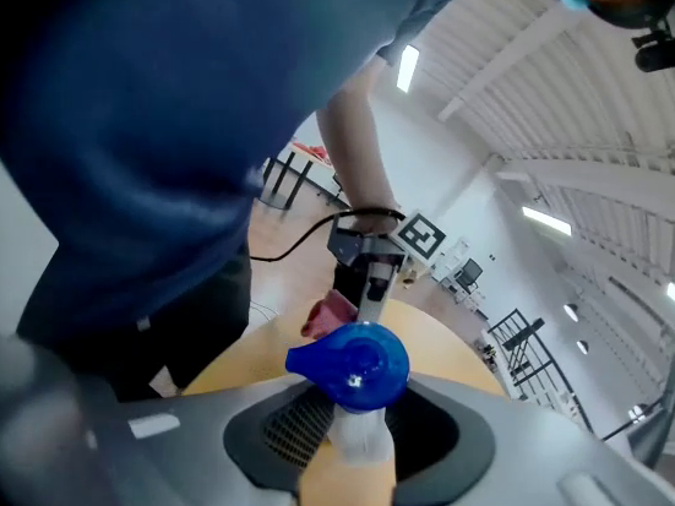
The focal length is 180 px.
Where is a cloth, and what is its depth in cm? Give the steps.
Pixel: (331, 313)
Opposite edges: (308, 338), (347, 299)
Size in the image = √((347 - 308)² + (338 - 299)²) = 55 px
Actual size ≈ 7.0 cm
Depth = focal length · actual size / size in the image = 180 · 7.0 / 55 = 22.9 cm
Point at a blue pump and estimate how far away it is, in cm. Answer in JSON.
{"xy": [350, 365], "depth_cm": 7.5}
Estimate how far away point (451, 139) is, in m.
2.977
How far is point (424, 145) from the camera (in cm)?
313.2
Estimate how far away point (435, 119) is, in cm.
284.6
